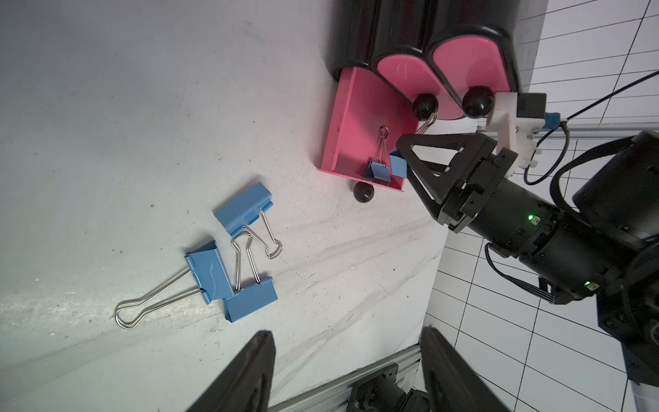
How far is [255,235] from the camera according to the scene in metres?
0.248

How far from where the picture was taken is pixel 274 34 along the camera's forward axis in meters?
0.226

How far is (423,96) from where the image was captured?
28.3cm

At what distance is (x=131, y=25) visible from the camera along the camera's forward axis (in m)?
0.154

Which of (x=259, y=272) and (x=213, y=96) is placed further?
(x=259, y=272)

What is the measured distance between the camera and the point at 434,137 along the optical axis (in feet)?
0.703

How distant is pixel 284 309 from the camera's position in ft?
0.995

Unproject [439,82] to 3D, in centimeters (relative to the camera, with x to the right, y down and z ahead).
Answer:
(10.9, -12.6, 24.9)

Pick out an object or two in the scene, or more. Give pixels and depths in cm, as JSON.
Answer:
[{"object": "drawer", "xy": [354, 118], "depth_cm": 32.0}]

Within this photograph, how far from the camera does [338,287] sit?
1.255 ft

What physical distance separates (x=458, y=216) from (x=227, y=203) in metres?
0.213

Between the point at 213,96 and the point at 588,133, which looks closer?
the point at 213,96

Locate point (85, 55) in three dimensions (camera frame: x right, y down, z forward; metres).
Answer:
(-0.156, -0.087, 0.142)

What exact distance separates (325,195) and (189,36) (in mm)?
202

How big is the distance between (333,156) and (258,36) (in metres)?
0.130

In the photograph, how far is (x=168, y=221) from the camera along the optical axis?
0.190 meters

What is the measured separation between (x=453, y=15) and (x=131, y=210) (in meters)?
0.288
